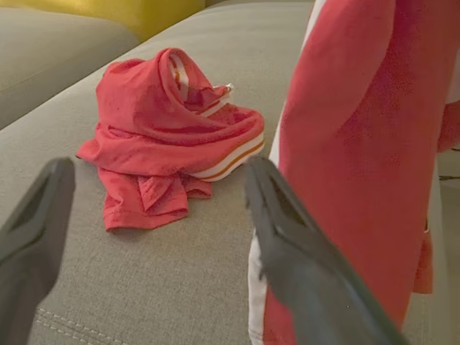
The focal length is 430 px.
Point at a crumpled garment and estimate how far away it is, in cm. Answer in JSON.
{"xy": [156, 122], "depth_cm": 38.0}
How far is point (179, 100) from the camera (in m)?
0.382
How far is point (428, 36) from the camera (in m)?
0.148
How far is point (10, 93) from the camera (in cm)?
75.9
